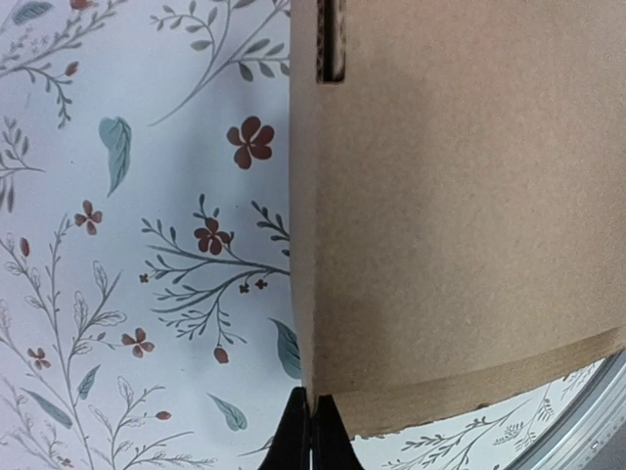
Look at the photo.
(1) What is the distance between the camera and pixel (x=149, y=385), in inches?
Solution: Around 5.0 in
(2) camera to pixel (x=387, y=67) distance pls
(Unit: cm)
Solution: Around 5.5 cm
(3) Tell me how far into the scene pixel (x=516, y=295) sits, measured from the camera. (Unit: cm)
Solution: Around 6.6 cm
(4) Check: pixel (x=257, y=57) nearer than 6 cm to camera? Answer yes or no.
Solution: No
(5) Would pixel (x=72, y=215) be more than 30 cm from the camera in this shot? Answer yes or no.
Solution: No
